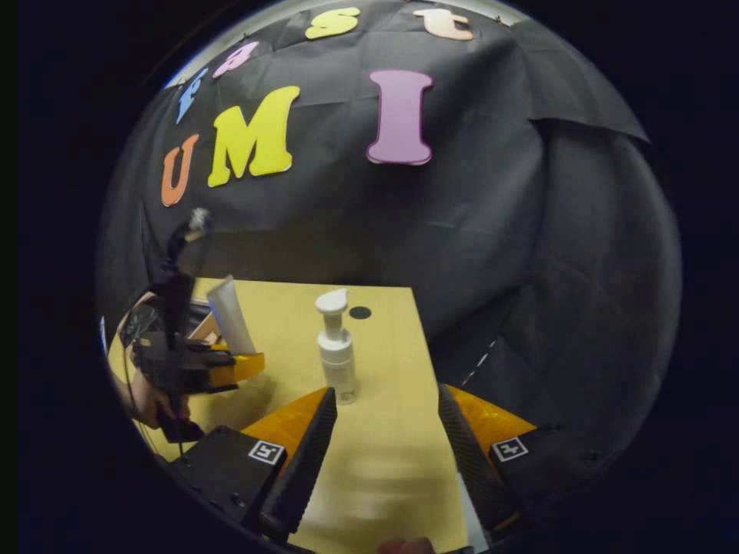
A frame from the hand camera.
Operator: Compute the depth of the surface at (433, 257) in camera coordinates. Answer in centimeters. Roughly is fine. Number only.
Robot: 77
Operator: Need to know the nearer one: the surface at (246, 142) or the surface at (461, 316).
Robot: surface at (246, 142)
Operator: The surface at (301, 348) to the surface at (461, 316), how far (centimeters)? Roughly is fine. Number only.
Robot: 59
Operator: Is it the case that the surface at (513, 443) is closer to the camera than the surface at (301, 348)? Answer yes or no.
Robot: yes
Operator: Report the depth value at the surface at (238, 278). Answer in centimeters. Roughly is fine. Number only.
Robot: 82
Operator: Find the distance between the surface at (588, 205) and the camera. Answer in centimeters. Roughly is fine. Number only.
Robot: 48
